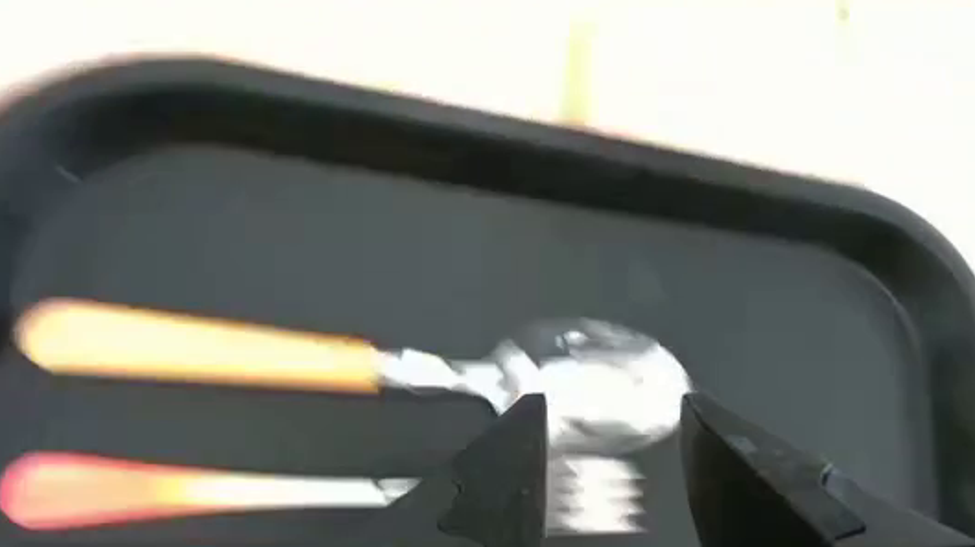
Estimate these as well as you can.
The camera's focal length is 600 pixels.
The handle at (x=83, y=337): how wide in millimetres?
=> 20 millimetres.
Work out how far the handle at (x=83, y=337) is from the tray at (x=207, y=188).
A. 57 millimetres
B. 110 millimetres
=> A
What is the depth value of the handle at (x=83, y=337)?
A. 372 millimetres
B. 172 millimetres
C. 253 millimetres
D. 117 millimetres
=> B
